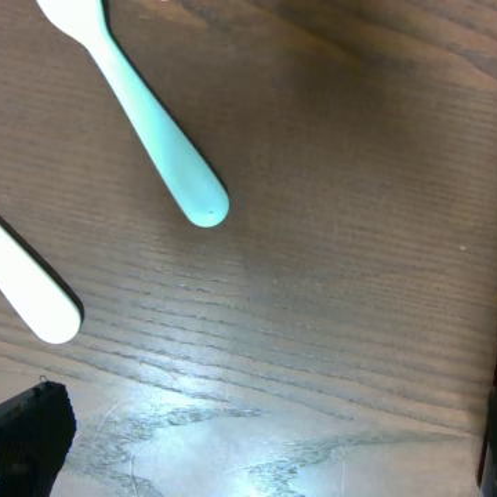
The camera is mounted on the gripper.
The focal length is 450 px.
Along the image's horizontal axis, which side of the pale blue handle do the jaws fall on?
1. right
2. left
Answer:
1
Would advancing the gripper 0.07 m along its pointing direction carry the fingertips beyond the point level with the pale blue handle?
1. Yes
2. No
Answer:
2
